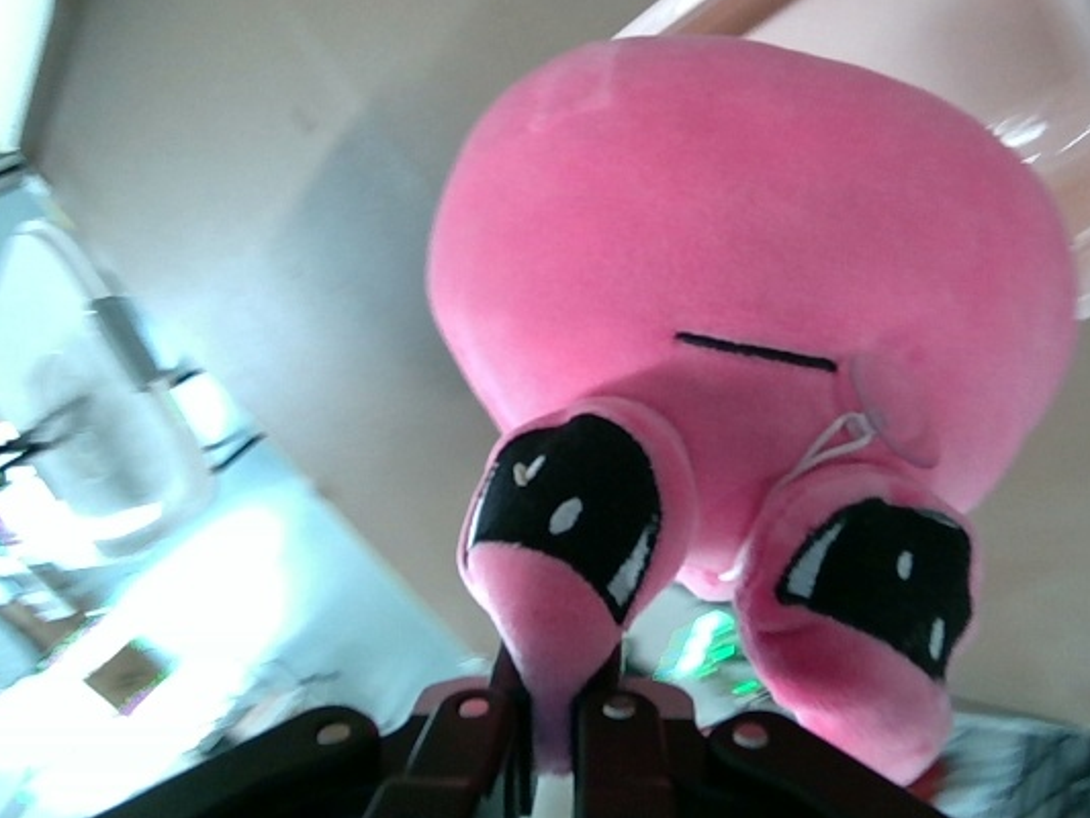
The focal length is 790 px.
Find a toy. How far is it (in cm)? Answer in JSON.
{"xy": [753, 293], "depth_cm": 16.2}
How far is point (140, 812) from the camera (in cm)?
9.5
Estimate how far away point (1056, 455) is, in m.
0.599
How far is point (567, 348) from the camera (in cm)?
16.9
